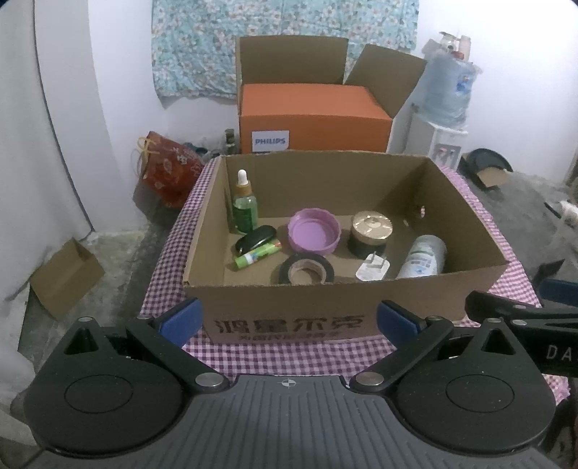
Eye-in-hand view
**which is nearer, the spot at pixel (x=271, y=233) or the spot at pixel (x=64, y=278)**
spot at pixel (x=271, y=233)

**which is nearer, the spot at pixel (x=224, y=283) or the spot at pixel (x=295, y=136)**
spot at pixel (x=224, y=283)

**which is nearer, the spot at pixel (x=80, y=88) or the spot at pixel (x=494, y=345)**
spot at pixel (x=494, y=345)

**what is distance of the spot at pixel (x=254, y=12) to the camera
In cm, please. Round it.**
92

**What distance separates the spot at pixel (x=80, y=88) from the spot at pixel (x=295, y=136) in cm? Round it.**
77

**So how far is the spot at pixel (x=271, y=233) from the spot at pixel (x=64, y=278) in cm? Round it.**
102

